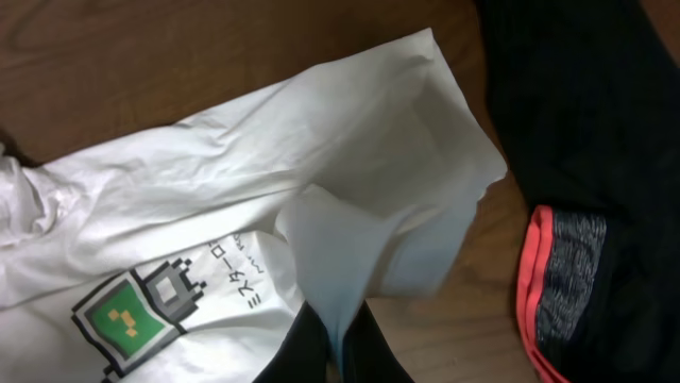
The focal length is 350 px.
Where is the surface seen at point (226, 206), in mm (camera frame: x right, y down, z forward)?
(-111, 17, 348)

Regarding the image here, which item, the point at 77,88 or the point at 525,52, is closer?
the point at 525,52

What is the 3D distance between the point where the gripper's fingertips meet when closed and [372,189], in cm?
24.2

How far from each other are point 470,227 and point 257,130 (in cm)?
22.9

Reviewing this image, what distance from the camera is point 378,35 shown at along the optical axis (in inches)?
14.17

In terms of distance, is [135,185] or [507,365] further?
[135,185]

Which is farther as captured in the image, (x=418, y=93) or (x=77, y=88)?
(x=77, y=88)

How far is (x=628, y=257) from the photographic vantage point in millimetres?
277

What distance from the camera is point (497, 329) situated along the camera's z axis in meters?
0.31

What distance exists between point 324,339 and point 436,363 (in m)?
0.29

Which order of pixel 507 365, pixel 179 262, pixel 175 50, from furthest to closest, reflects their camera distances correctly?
pixel 175 50 > pixel 179 262 > pixel 507 365

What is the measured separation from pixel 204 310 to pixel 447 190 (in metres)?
0.26

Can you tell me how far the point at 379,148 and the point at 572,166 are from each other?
0.17 metres

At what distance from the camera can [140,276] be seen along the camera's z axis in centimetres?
35.0

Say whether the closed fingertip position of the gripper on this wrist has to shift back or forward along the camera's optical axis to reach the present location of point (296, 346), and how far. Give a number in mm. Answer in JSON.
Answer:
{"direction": "back", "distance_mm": 31}

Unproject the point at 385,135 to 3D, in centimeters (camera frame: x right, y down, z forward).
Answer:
(4.7, -5.3, 33.9)

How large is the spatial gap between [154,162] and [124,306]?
151mm

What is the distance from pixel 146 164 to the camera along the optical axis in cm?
36.4

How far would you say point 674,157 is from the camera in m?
0.30

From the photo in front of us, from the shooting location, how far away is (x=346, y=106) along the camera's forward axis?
0.34 meters

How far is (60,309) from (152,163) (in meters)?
0.18

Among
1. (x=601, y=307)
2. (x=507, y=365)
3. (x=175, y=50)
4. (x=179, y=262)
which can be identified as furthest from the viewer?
(x=175, y=50)

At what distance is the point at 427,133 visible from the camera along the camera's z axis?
1.081 feet

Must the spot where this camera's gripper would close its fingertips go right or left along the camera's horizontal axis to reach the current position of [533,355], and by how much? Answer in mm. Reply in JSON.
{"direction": "right", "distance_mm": 163}

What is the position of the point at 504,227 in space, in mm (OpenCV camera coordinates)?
(157, 35, 323)

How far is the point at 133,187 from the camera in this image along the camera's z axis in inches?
14.24

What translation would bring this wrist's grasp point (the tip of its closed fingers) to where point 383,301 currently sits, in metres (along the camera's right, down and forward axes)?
(0.044, 0.071, 0.233)
